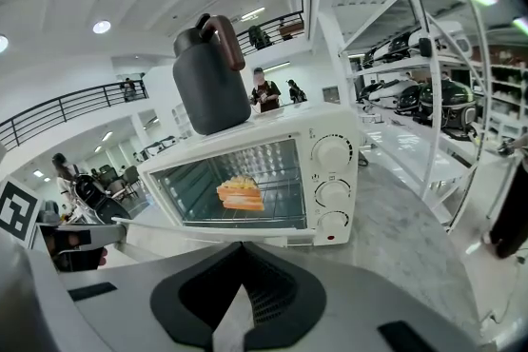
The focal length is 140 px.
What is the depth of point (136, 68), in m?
3.83
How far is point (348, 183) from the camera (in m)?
0.17
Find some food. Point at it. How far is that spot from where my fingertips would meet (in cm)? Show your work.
Where the fingertips would meet: at (235, 237), depth ≈ 10.7 cm
Food: at (242, 194), depth ≈ 30.4 cm
Forward = object depth − fingertip depth = 30.4 − 10.7 = 19.7 cm
Right of the fingertips ≈ 0.3 cm
Down from the fingertips ≈ -0.2 cm
Distance = √(forward² + right² + down²) = √(19.7² + 0.3² + (-0.2)²) = 19.7 cm
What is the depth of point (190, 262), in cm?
7.4
